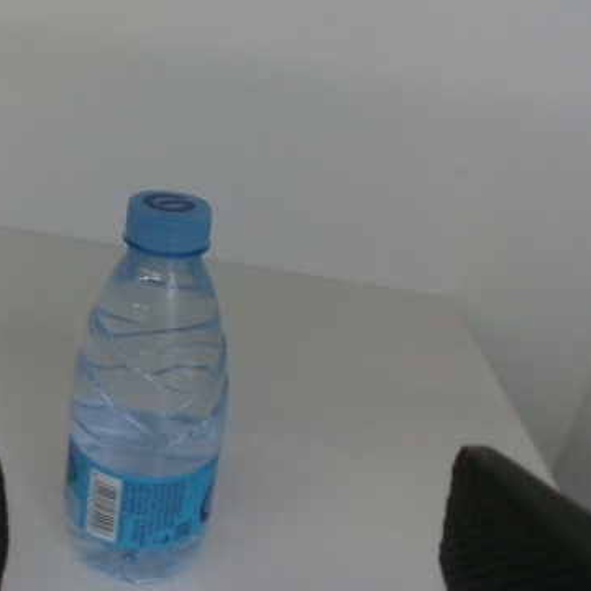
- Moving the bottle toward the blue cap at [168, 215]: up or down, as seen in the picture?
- up
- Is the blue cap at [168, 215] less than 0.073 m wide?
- yes
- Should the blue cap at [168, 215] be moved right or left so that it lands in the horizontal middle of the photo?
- right
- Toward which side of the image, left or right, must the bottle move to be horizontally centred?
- right
